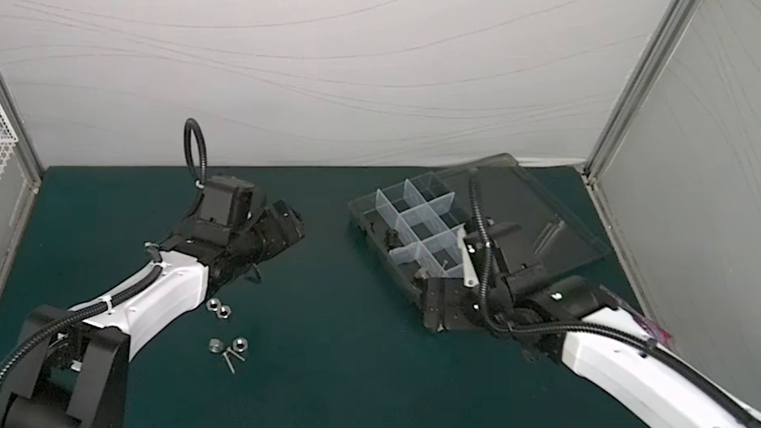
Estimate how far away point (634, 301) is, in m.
1.048
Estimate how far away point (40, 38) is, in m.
1.030
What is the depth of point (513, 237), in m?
0.646
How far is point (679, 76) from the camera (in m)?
1.027
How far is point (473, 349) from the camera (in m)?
0.982
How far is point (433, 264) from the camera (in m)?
1.040
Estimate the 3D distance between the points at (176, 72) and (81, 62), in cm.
17.0
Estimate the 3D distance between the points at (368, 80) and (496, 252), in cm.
57.5
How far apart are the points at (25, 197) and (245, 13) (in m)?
0.629
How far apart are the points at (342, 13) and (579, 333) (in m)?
0.670
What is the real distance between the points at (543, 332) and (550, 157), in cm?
79.9
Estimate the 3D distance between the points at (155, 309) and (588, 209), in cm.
96.3
